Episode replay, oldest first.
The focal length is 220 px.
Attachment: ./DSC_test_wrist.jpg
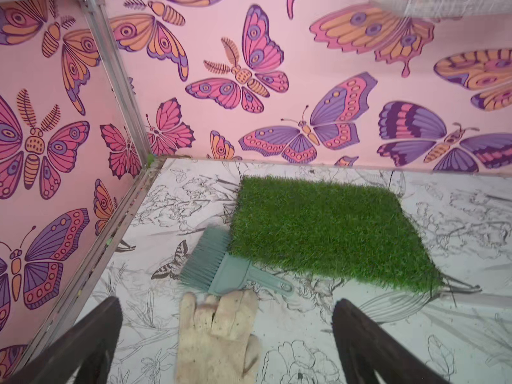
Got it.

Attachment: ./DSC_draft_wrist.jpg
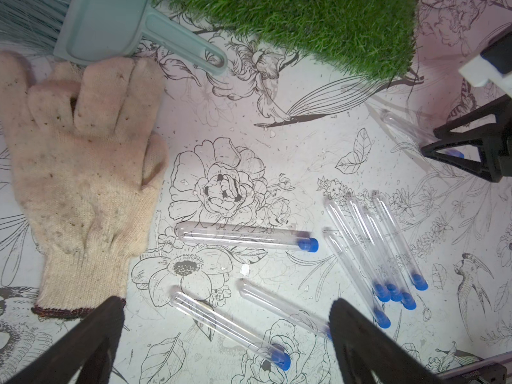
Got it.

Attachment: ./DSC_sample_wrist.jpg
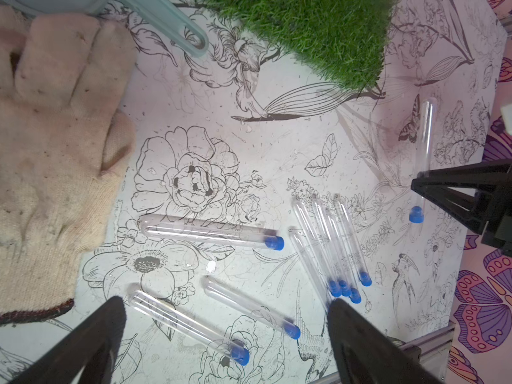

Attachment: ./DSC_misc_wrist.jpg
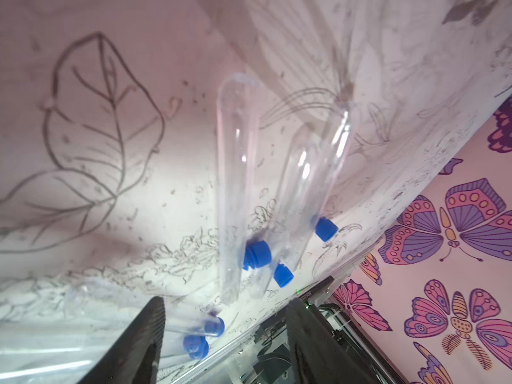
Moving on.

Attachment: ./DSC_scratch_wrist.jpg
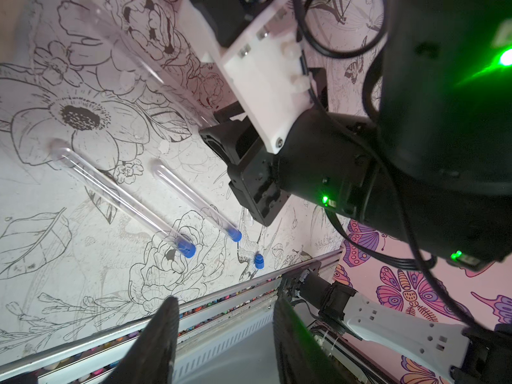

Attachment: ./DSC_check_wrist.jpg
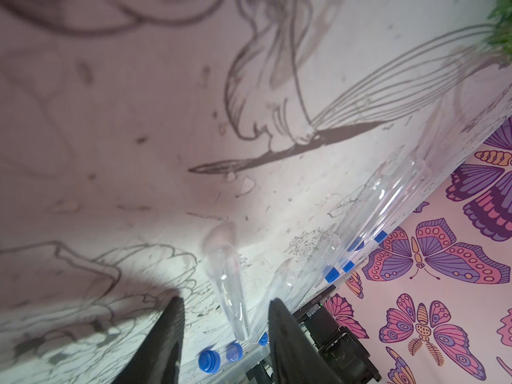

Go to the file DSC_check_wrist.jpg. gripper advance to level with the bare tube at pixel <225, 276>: 1.2 cm
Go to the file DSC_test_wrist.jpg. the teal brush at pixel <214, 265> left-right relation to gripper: left
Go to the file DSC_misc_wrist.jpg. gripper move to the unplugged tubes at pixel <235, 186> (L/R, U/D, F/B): right by 0.3 cm; up by 4.3 cm; forward by 2.9 cm
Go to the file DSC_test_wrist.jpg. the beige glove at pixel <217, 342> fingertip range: 26.7 cm
